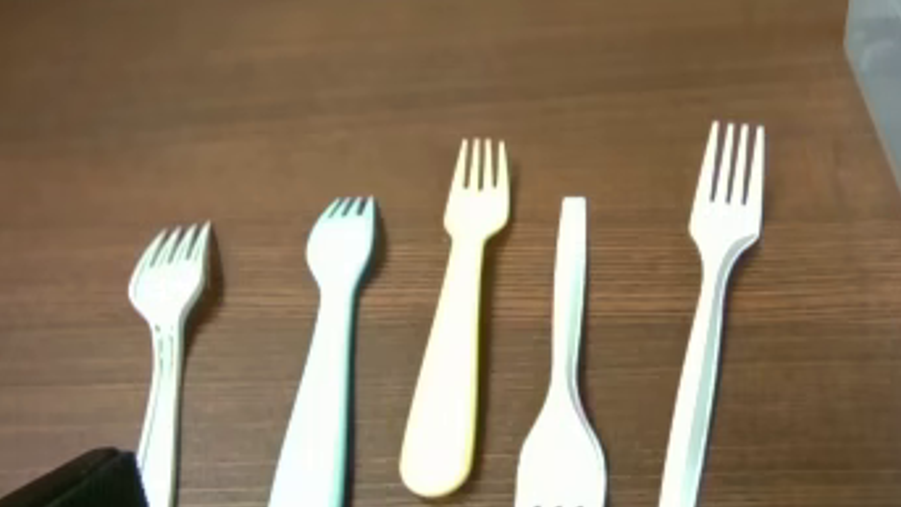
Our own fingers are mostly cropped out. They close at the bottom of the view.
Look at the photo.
Along the gripper's pointing direction, the white fork near (x=726, y=216) lies ahead of the fingertips by 22.6 cm.
For the fingers to line up with the white fork near (x=726, y=216), the hand should shift 6.8 cm right.
